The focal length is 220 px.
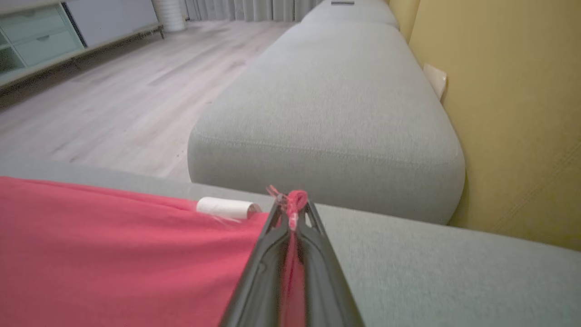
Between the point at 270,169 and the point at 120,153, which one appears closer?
the point at 270,169

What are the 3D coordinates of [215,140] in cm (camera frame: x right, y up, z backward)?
(-14.8, 8.1, -43.7)

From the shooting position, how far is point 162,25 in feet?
8.009

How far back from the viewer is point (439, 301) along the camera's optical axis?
0.591 ft

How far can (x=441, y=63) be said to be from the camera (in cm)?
63.5

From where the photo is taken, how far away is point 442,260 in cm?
21.2

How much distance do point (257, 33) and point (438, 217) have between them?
9.240 feet

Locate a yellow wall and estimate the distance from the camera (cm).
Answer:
(513, 114), 32.9 cm

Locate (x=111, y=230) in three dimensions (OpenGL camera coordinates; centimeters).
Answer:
(-17.6, -4.8, -21.4)

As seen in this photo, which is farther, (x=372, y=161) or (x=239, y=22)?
(x=239, y=22)

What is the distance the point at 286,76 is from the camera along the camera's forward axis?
1.834ft

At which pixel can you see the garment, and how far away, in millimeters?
(114, 245), 202 millimeters

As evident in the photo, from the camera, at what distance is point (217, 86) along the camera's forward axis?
1447 mm

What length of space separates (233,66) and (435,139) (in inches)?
67.71

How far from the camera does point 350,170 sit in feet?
1.295

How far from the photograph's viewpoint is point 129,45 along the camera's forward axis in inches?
90.77

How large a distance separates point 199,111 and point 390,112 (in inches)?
41.69

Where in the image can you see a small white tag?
[225, 208]

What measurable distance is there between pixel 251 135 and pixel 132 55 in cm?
241.0

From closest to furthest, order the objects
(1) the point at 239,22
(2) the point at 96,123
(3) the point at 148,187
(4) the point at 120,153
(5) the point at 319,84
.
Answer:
1. (3) the point at 148,187
2. (5) the point at 319,84
3. (4) the point at 120,153
4. (2) the point at 96,123
5. (1) the point at 239,22

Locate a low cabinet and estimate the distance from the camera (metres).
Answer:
(49, 31), 1.447 metres
